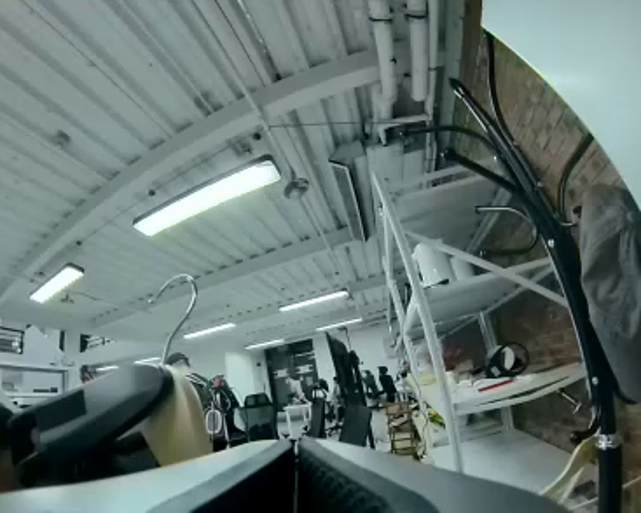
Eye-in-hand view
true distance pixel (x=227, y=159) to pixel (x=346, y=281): 2.93 meters
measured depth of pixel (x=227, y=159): 2.00 meters
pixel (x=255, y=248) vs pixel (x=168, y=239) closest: pixel (x=168, y=239)
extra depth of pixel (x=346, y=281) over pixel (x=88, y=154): 2.92 meters
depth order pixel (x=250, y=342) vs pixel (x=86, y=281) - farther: pixel (x=250, y=342)
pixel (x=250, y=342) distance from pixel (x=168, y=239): 2.44 meters
